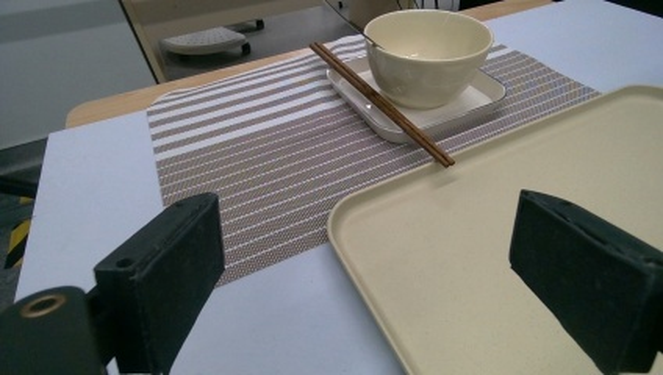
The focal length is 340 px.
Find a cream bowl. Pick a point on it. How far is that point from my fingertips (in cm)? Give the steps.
Where the fingertips would meet: at (361, 210), depth ≈ 11.4 cm
Cream bowl: at (433, 44), depth ≈ 37.1 cm
Ahead = object depth − fingertip depth = 37.1 − 11.4 = 25.7 cm
Right of the fingertips ≈ 10.2 cm
Down from the fingertips ≈ -16.5 cm
Straight-line distance = √(ahead² + right² + down²) = √(25.7² + 10.2² + (-16.5)²) = 32.2 cm
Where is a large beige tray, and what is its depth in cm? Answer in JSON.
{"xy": [419, 230], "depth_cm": 24.3}
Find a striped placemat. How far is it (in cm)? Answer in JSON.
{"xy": [263, 141], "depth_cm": 32.4}
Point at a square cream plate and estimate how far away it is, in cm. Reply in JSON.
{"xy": [479, 99], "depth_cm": 35.3}
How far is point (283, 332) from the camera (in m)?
0.200
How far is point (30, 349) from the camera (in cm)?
4.9
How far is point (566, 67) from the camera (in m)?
0.402
